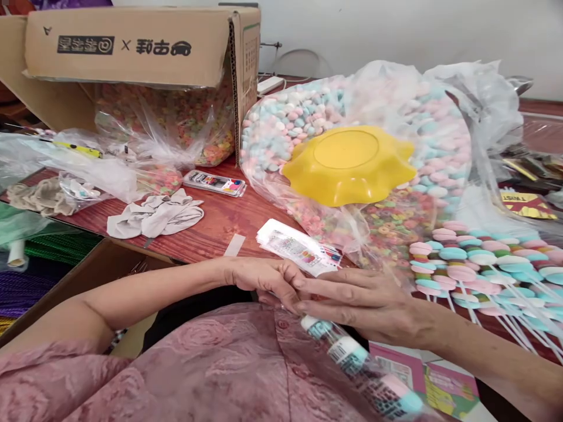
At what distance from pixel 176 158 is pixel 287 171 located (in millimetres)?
271

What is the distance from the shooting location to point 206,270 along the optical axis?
233 millimetres

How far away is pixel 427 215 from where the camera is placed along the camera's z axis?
426 mm

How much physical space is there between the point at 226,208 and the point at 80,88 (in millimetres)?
543

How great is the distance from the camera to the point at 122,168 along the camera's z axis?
259mm

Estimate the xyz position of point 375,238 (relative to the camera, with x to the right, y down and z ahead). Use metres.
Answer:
(0.173, 0.069, 0.406)

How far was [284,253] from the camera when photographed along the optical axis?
37.0cm

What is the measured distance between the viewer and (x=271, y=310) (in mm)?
283

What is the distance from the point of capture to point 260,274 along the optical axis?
217mm

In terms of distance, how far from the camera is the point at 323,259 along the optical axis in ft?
1.239

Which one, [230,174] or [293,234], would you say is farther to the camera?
[230,174]

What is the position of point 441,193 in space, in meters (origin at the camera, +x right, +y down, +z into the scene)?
(0.300, -0.046, 0.449)

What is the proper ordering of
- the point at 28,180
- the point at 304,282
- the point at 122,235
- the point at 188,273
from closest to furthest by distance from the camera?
the point at 304,282 < the point at 188,273 < the point at 122,235 < the point at 28,180

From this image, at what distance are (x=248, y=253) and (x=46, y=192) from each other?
0.509m

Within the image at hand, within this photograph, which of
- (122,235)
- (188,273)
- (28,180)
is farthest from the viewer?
(28,180)

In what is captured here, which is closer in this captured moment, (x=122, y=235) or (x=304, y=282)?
(x=304, y=282)

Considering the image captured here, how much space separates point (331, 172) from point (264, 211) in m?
0.170

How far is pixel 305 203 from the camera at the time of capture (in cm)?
42.2

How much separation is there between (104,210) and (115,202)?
0.120ft

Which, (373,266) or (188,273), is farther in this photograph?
(373,266)

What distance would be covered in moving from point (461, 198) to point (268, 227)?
0.382 meters

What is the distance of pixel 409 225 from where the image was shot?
1.333ft

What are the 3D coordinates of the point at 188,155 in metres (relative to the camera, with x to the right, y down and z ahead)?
(-0.220, -0.177, 0.402)
